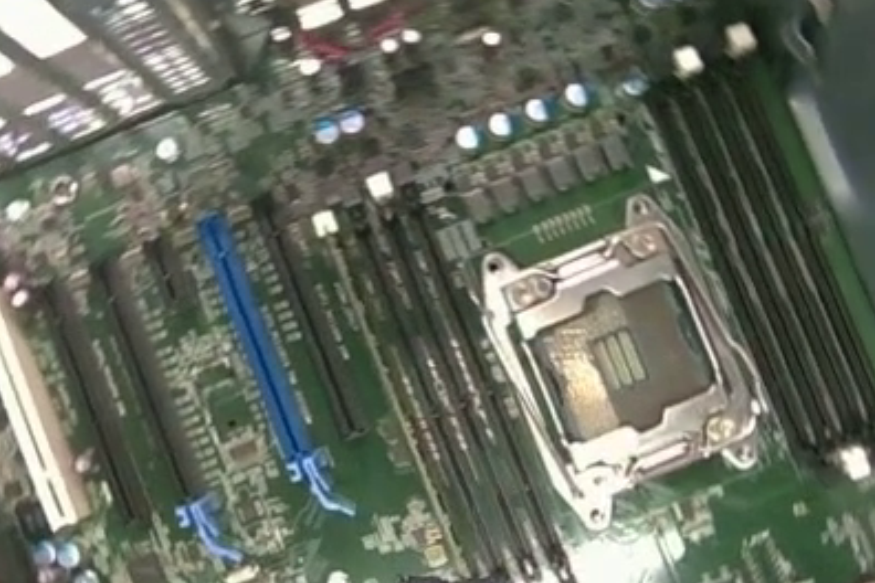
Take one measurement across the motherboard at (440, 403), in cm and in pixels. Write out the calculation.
Physical size ≈ 30.9 cm
Endpoints: (28, 571), (841, 241)
Size in pixels = √((841 − 28)² + (571 − 241)²) = 877 px
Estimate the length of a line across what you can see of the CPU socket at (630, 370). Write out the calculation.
Physical size ≈ 8.2 cm
Endpoints: (579, 250), (671, 468)
Size in pixels = √((671 − 579)² + (468 − 250)²) = 237 px
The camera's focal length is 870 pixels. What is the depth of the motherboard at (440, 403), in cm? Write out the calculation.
Distance = focal length × physical size / size in pixels = 870 × 30.9 / 877 = 30.7 cm
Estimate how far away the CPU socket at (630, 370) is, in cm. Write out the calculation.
Distance = focal length × physical size / size in pixels = 870 × 8.2 / 237 = 30.1 cm
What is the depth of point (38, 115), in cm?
27.4
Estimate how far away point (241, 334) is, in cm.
29.9
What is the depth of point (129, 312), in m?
0.308
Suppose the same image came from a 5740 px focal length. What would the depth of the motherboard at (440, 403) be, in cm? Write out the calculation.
Distance = focal length × physical size / size in pixels = 5740 × 30.9 / 877 = 202.2 cm
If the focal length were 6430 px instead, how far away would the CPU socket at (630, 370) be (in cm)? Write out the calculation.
Distance = focal length × physical size / size in pixels = 6430 × 8.2 / 237 = 222.5 cm
